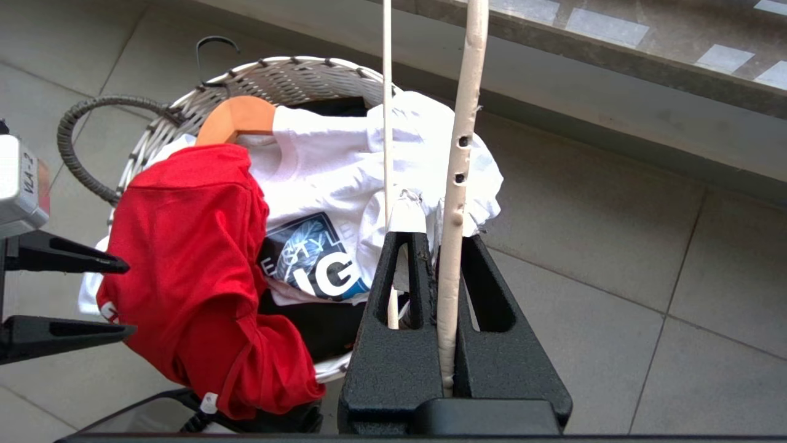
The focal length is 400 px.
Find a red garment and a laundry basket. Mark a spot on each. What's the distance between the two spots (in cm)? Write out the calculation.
Red garment: at (228, 351), depth ≈ 34.2 cm
Laundry basket: at (291, 80), depth ≈ 45.9 cm
Offset across the image ≈ 27.5 cm
Depth offset = 45.9 − 34.2 = 11.7 cm
Total distance = √(offset across the image² + depth offset²) = √(27.5² + 11.7²) = 29.9 cm
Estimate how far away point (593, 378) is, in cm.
64.2
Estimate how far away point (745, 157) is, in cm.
56.4
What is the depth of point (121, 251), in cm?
33.0
